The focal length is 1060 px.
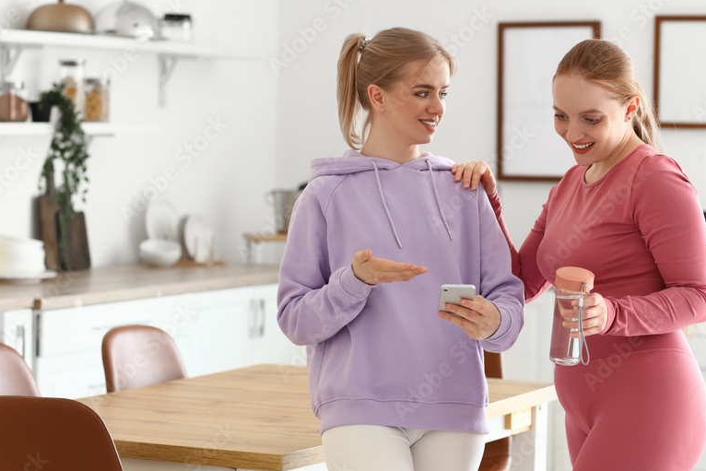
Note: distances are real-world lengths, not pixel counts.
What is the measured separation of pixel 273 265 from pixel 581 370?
278 centimetres

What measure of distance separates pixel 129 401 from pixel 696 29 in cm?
300

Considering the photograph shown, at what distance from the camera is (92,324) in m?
3.49

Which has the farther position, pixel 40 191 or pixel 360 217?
pixel 40 191

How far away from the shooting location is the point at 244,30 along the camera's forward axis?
499 centimetres

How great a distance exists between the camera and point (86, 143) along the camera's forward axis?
165 inches

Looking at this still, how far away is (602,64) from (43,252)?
2.42 metres

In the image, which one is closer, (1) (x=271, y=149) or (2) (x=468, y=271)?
(2) (x=468, y=271)

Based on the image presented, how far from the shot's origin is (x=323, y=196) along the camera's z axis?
1.75 m

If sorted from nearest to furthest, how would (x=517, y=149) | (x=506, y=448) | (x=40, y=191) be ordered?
(x=506, y=448)
(x=40, y=191)
(x=517, y=149)

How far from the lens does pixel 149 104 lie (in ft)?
14.8

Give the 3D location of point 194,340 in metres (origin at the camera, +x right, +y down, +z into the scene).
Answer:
(-0.58, 0.38, 3.90)

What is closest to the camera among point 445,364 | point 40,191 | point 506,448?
point 445,364

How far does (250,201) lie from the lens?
507 centimetres

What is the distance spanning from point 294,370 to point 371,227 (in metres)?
1.26

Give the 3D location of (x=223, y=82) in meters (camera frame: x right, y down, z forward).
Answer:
(-0.59, -0.70, 4.88)

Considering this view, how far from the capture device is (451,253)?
1.74m

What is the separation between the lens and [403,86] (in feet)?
5.73

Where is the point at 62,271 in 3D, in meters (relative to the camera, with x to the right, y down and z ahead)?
(-1.09, 0.13, 4.03)

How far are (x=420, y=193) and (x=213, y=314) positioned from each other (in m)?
2.34

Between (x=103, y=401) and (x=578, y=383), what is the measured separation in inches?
44.3

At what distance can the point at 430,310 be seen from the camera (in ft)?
5.63
